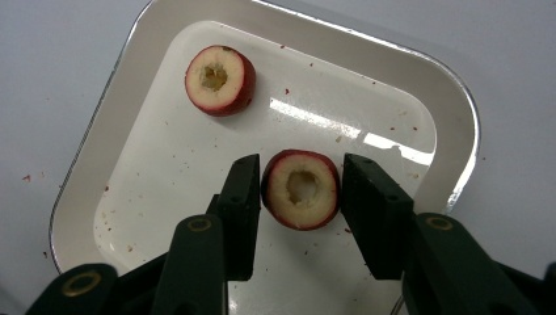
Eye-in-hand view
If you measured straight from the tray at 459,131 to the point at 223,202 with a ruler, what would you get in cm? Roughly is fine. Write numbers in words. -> eight centimetres
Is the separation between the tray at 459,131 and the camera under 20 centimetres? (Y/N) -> Y
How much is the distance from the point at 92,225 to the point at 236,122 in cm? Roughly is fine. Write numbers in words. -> ten centimetres
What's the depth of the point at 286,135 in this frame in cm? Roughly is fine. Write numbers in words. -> twelve centimetres
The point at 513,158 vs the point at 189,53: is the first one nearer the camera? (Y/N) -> Y
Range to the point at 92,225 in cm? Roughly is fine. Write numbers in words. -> fifteen centimetres
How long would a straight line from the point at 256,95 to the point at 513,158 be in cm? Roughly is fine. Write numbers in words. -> ten centimetres
